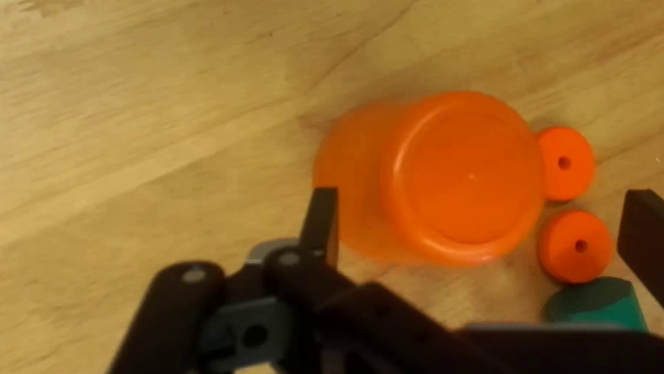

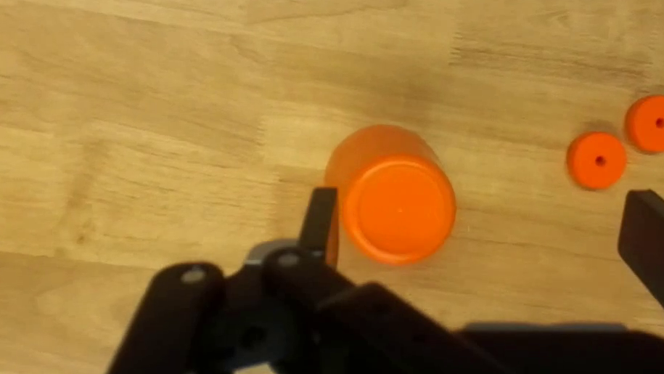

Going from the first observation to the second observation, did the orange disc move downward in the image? no
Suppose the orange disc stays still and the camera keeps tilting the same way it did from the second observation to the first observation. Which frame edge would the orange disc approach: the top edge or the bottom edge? the bottom edge
